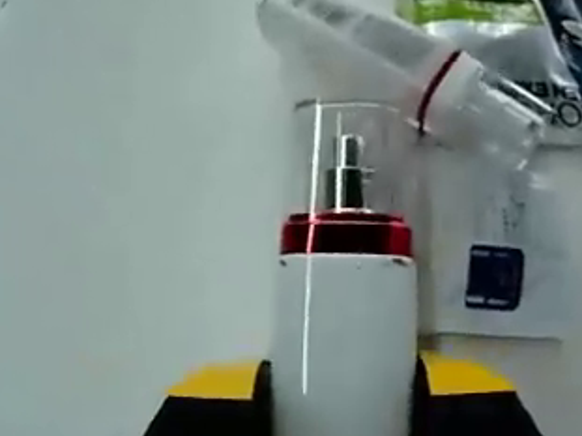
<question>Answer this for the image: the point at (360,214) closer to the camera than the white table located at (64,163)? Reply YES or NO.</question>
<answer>YES</answer>
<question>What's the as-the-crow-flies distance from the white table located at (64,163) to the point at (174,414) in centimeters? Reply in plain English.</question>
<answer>Just about 15.1 centimeters.</answer>
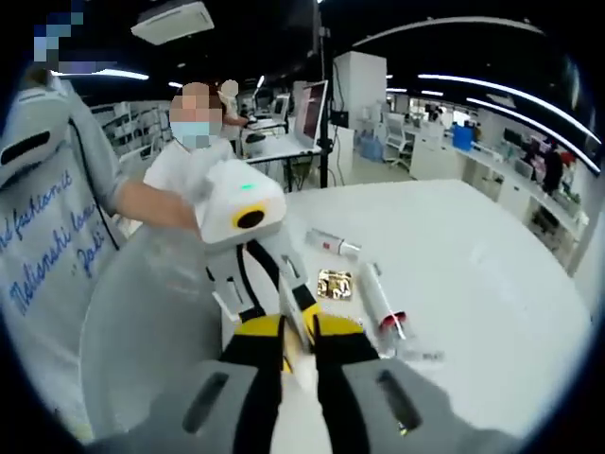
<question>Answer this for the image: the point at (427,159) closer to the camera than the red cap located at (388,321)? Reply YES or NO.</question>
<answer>NO</answer>
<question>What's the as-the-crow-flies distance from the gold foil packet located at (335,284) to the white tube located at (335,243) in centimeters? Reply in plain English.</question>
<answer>Just about 9.0 centimeters.</answer>
